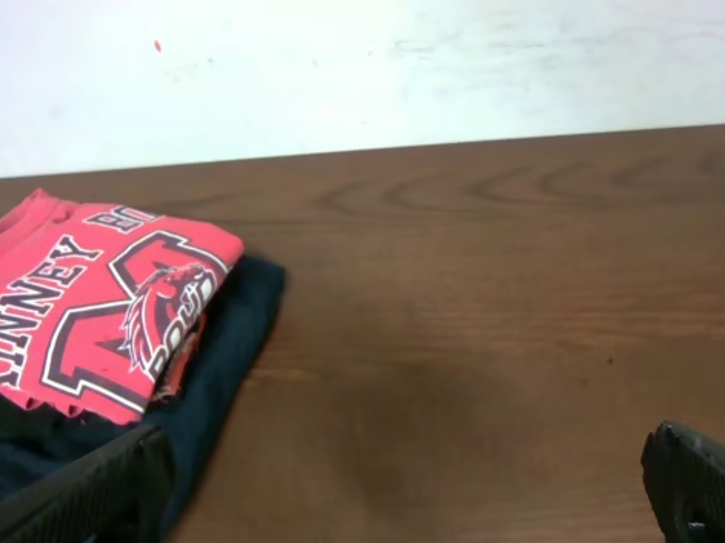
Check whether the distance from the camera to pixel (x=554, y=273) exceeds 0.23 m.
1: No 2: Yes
2: Yes
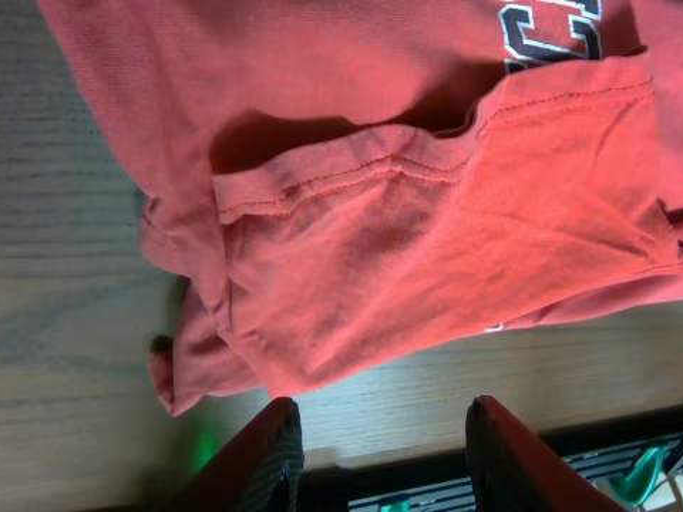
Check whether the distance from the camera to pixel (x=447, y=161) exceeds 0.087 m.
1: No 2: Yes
2: Yes
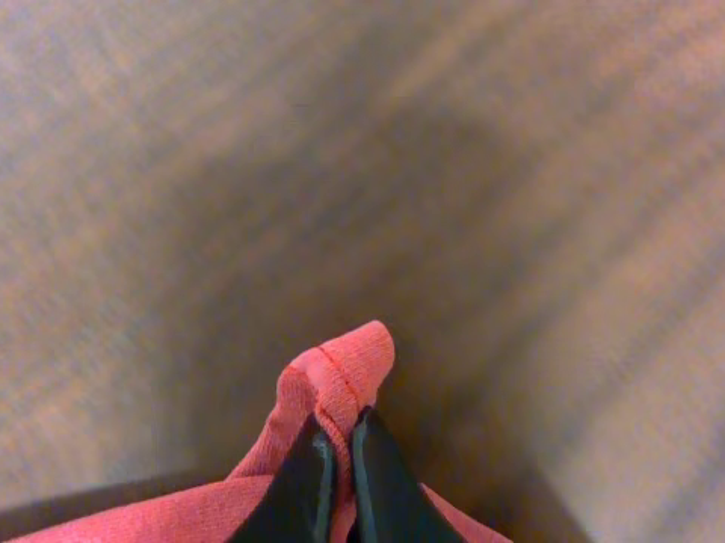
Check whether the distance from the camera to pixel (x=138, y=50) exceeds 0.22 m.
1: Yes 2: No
2: No
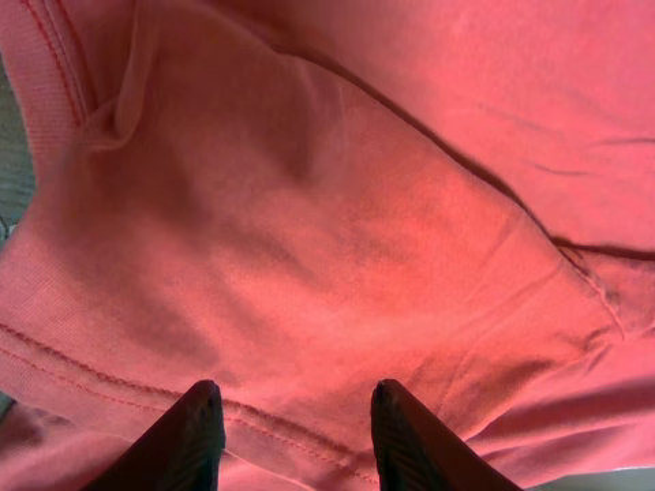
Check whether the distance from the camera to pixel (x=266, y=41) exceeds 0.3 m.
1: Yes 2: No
2: No
